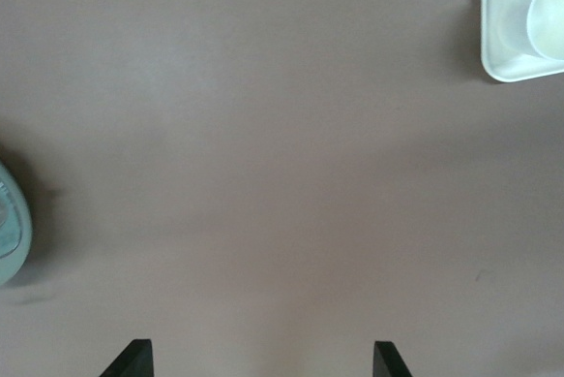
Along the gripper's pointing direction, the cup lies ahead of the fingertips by 24.2 cm.
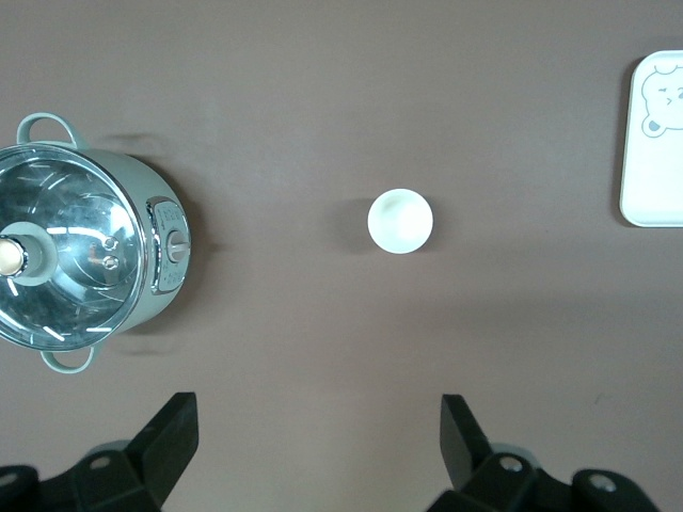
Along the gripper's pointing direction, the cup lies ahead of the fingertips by 36.9 cm.
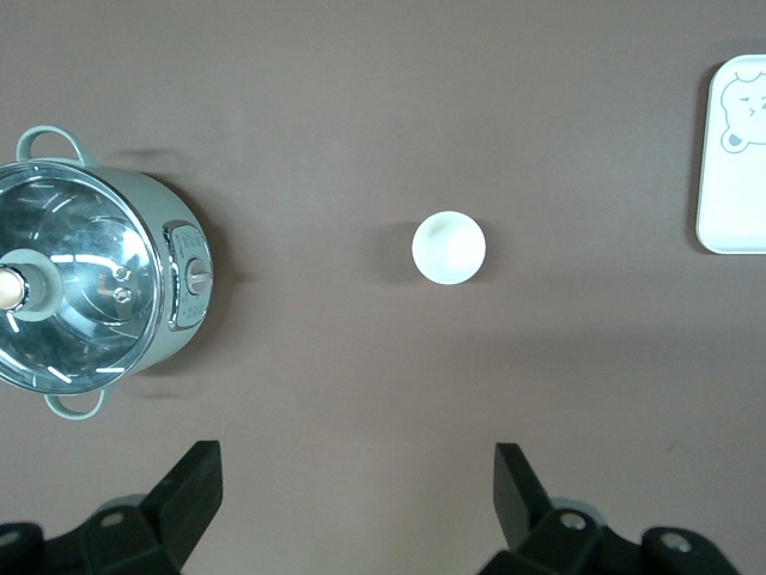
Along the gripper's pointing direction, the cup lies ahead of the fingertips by 36.8 cm.
